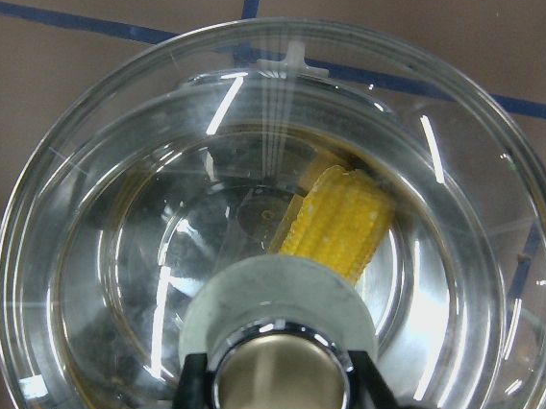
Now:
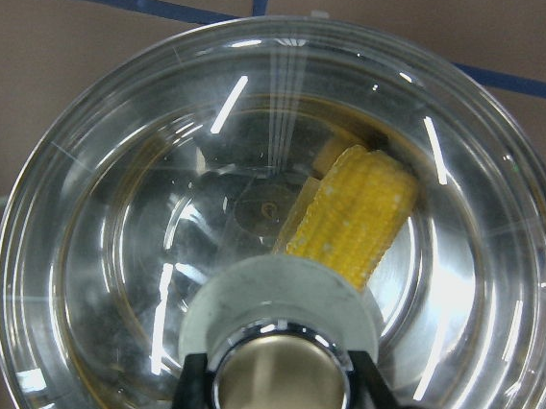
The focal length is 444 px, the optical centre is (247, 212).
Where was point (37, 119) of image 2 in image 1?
[36, 142]
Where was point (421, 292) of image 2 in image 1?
[403, 303]
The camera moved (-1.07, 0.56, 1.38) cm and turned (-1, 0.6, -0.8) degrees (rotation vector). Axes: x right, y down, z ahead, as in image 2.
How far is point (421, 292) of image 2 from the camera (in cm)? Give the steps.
In image 1: (403, 303)
Lens distortion: small
Without the rotation = (403, 303) rotated by (1, -0.6, 0.8) degrees = (396, 297)
Disparity in x = 396 - 421 = -25 px
Pixels from centre = 396 - 247 = 149 px
Depth = (focal length × move right - pixels from centre × move ahead) / disparity = (444 × (-1.07) - 149 × 1.38) / (-25) = (-475.08 - 205.62) / (-25) = -680.7 / (-25) = 27.2 cm
